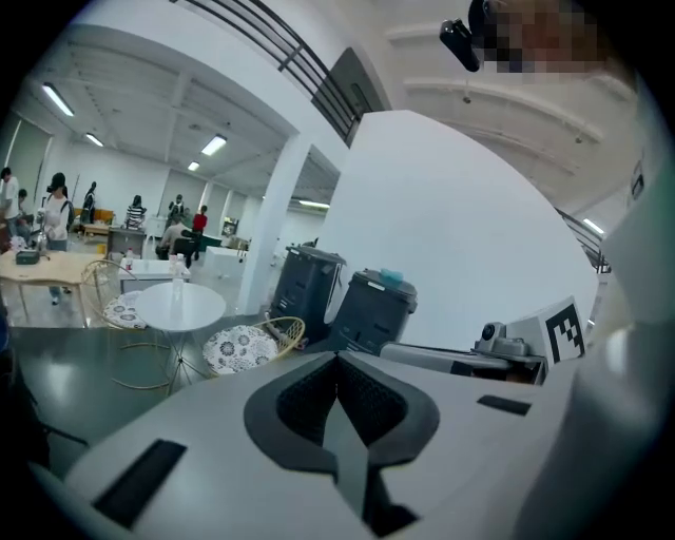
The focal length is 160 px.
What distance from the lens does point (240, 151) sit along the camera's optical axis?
2464 mm

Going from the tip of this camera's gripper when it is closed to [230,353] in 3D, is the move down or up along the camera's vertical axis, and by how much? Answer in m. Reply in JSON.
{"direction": "down", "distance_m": 0.401}

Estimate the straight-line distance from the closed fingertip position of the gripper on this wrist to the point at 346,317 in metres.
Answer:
1.25

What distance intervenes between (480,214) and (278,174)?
88.41 inches

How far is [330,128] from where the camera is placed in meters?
1.75

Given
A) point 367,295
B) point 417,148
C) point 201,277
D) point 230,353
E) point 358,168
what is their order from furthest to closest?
point 201,277 > point 358,168 > point 417,148 > point 367,295 > point 230,353

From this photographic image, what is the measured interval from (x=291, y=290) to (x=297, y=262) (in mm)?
303

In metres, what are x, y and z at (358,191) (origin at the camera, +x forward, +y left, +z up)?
(2.025, -0.292, 1.084)

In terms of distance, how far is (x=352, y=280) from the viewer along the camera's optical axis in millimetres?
1293

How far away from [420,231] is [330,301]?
1.28 meters

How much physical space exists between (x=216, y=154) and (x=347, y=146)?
3.01 meters

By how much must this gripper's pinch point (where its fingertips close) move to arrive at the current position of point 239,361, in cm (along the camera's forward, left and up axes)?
(59.7, 52.4, -43.0)

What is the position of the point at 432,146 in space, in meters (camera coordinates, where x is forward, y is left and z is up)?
(1.516, -1.212, 1.575)

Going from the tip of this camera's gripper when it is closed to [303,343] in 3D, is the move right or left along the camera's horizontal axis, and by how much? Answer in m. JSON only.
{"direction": "left", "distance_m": 0.367}

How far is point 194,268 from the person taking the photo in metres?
2.99

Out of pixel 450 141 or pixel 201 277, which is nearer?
pixel 450 141

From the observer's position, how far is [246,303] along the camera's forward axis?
1785 millimetres

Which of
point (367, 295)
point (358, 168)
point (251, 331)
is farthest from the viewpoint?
point (358, 168)

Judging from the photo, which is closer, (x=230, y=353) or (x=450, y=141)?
(x=230, y=353)

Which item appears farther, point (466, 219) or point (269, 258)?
point (269, 258)

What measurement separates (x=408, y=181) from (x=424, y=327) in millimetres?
1700

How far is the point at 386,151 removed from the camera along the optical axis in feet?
5.97

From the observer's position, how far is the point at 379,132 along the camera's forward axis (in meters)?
1.88

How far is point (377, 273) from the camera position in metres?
1.37

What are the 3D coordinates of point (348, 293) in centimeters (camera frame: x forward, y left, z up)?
(131.7, -10.0, -19.2)

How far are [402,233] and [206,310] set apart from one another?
188.5 cm

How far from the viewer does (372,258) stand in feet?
6.17
